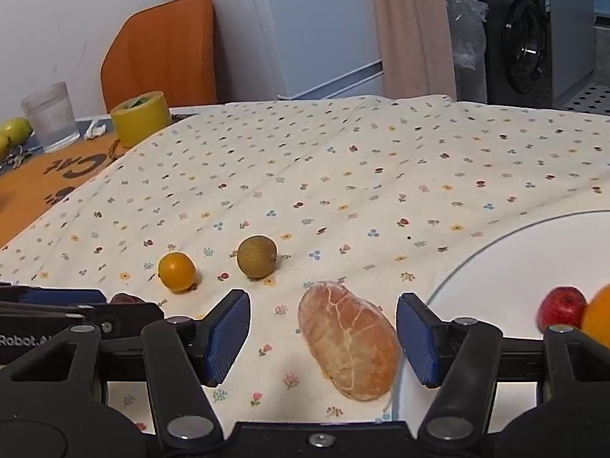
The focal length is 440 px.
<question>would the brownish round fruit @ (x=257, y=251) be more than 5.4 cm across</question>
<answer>no</answer>
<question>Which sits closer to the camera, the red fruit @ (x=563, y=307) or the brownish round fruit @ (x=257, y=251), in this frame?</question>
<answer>red fruit</answer>
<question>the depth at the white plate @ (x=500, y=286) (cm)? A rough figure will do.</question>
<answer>19</answer>
